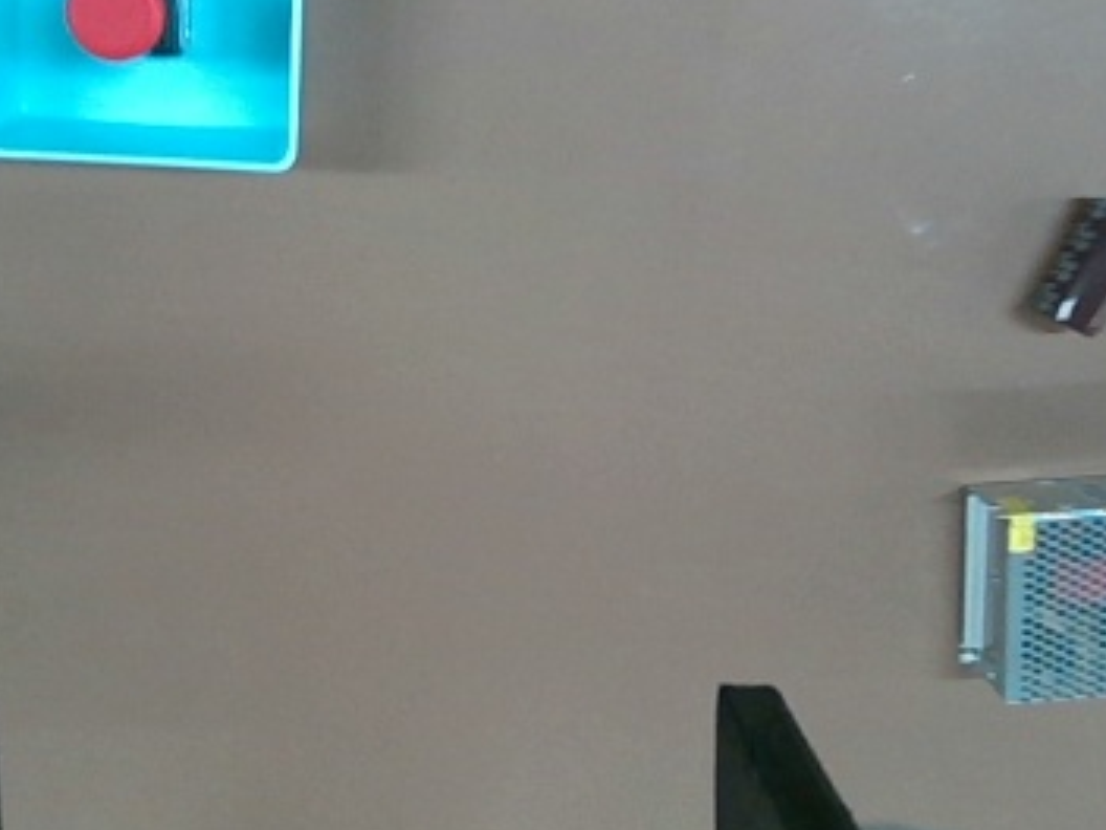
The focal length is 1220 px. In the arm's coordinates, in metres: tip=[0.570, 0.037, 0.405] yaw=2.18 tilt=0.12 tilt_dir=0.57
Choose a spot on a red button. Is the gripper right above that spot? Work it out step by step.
Red button: at (111, 1)
Spot straight below the gripper: (422, 207)
Error right in the image ~ -0.118 m
Error up in the image ~ 0.097 m
Image right, in the arm's axes = (cos(yaw), sin(yaw)) = (cos(2.18), sin(2.18)) = (-0.572, 0.820)
Image up, in the arm's axes = (-sin(yaw), cos(yaw)) = (-0.820, -0.572)
Move = error right * image right + error up * image up = -0.118 * (-0.572, 0.820) + 0.097 * (-0.820, -0.572) = (-0.012, -0.152) m
New position = tip + move = (0.570, 0.037) + (-0.012, -0.152) = (0.558, -0.115) m
Length of the move = sqrt((-0.012)**2 + (-0.152)**2) = 0.152 m
Lined up (within 0.02 m)? 0.152 >= 0.02, so no
